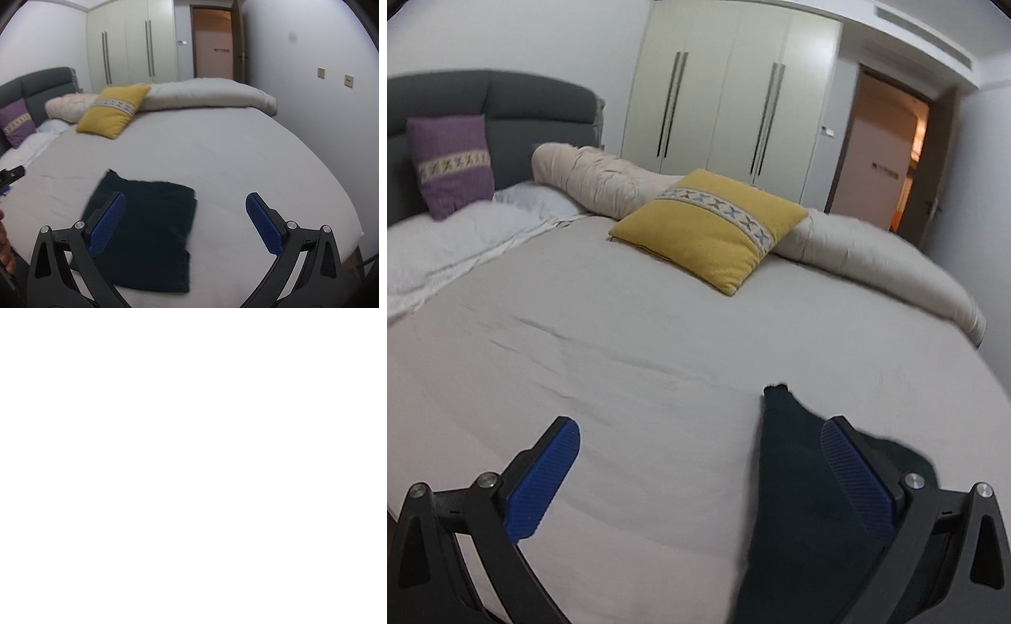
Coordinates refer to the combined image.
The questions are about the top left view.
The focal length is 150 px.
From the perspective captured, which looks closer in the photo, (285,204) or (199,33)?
(285,204)

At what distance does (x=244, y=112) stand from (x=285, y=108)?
3.394ft

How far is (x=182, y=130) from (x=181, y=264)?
2.096 ft

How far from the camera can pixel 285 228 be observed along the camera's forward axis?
0.064m

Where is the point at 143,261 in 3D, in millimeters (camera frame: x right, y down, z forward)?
(-83, 204, 224)

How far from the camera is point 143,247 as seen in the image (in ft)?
0.810

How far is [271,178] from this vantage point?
425 millimetres

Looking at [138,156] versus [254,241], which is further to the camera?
[138,156]

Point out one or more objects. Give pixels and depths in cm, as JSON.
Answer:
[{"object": "small dark navy garment", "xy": [147, 227], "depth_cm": 28.4}, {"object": "pale bed sheet", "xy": [225, 154], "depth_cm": 56.6}]

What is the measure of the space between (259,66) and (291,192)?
2.227m

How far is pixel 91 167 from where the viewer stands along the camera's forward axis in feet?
1.648

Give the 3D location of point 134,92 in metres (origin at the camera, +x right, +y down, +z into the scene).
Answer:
(-0.333, -0.409, 0.849)

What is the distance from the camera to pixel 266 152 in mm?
556

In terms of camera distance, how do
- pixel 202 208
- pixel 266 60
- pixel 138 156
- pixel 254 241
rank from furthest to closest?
pixel 266 60
pixel 138 156
pixel 202 208
pixel 254 241

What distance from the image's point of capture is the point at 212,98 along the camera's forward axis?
0.968m

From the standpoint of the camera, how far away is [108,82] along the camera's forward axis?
2056 mm

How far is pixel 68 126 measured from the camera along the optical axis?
3.193 ft

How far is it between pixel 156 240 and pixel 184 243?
2.28 inches
